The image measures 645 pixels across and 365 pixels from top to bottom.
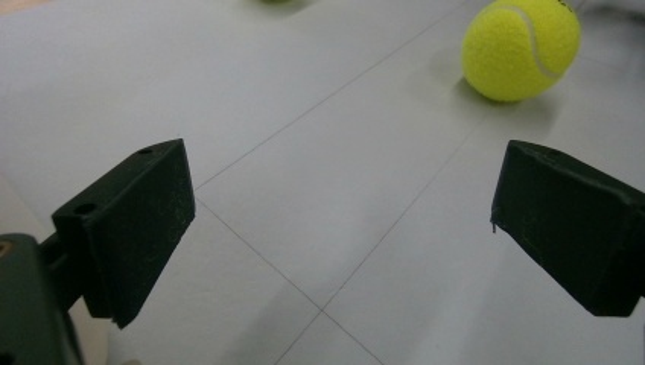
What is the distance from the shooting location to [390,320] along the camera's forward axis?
13.3 centimetres

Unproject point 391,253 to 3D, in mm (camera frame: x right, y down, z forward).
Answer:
(32, 33, 153)

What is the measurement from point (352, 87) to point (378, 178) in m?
0.088

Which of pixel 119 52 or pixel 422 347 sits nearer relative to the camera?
pixel 422 347

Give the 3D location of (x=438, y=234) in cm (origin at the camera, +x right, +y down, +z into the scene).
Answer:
(5.7, 2.6, 16.1)

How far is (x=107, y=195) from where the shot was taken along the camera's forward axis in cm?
6.4

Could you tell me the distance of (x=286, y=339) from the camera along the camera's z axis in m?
0.127

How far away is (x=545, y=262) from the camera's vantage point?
7.8 cm

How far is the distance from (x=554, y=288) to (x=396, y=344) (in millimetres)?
78

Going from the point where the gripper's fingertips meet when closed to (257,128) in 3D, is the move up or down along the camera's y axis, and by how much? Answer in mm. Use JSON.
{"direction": "up", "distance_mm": 29}

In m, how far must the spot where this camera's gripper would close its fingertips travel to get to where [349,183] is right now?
0.074

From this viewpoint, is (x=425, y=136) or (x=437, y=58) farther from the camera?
(x=437, y=58)

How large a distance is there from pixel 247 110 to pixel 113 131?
0.269 ft

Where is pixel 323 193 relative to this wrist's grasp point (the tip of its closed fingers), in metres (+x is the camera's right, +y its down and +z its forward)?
(-0.004, 0.011, 0.067)

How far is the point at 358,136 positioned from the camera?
205 mm

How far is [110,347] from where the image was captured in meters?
0.123

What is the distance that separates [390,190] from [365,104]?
0.077m

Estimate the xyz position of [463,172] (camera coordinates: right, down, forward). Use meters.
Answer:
(0.081, -0.006, 0.189)

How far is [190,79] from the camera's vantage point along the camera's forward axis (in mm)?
240

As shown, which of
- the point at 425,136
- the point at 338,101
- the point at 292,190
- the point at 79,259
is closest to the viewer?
the point at 79,259

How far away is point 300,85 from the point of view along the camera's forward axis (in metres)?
0.239

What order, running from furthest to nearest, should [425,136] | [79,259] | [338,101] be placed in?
[338,101], [425,136], [79,259]

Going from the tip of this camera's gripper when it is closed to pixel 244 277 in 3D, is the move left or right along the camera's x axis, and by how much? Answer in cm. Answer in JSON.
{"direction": "left", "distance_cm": 3.9}

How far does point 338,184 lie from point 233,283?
0.074 m

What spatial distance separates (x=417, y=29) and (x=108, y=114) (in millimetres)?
262

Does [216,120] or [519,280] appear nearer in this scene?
[519,280]

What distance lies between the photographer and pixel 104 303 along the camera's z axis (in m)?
0.063
